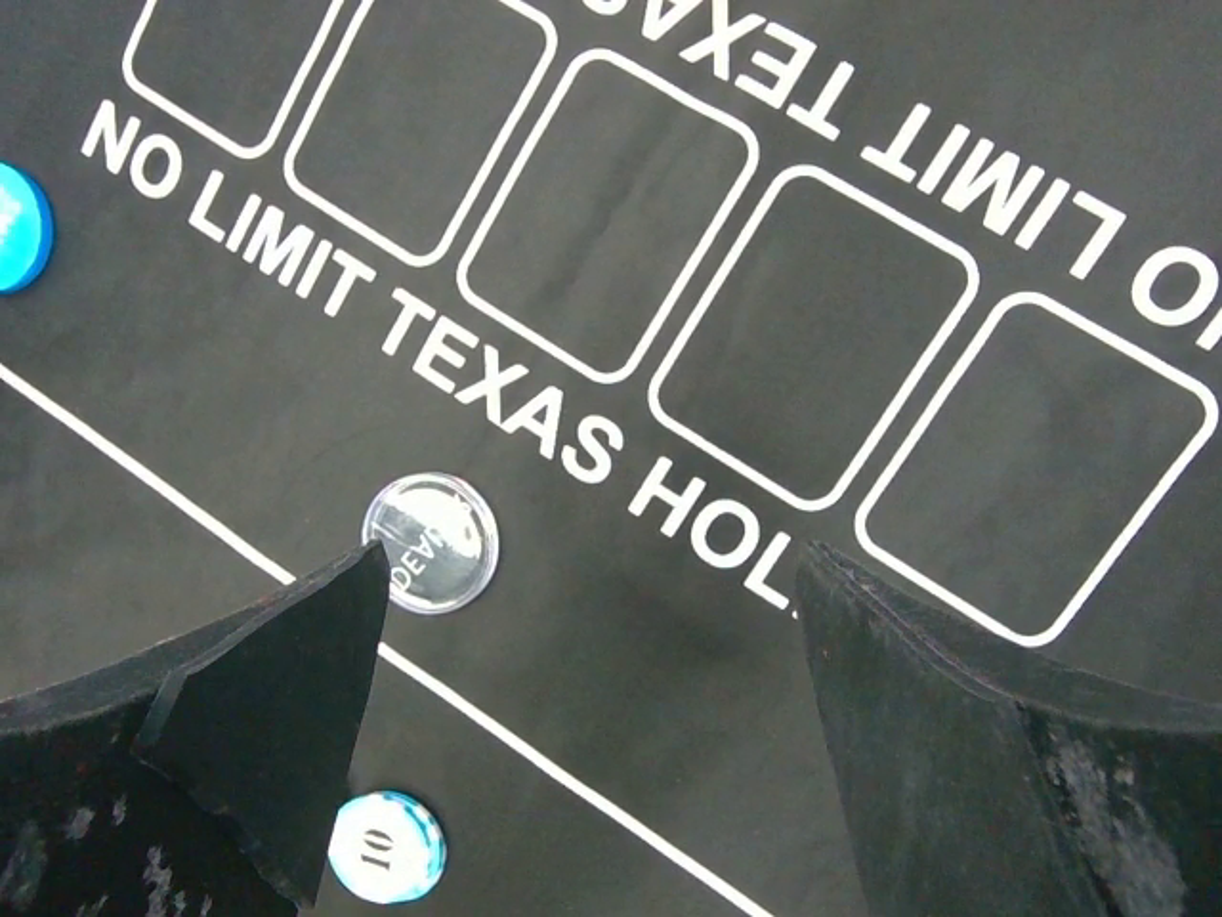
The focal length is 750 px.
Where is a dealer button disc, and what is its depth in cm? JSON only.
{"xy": [430, 545], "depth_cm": 26.6}
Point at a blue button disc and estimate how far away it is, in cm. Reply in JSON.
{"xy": [10, 228], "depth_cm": 28.6}
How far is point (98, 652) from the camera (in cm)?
29.9
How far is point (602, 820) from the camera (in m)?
0.26
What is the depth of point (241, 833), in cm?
9.2
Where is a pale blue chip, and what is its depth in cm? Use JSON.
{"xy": [384, 841], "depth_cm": 27.1}
